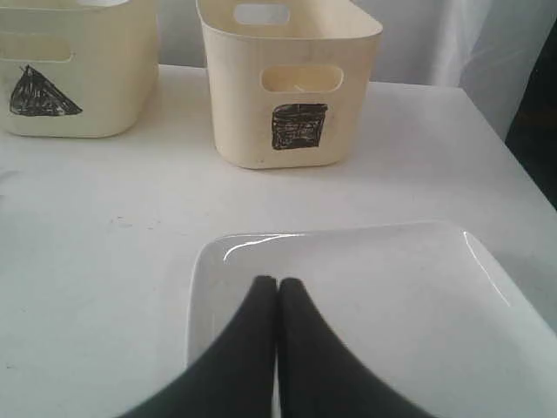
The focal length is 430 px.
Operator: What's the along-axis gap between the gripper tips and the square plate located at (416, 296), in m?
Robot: 0.19m.
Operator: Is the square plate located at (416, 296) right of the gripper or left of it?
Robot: That's right.
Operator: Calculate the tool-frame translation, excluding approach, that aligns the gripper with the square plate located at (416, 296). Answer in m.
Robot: The gripper should go 0.11m right and 0.12m down.
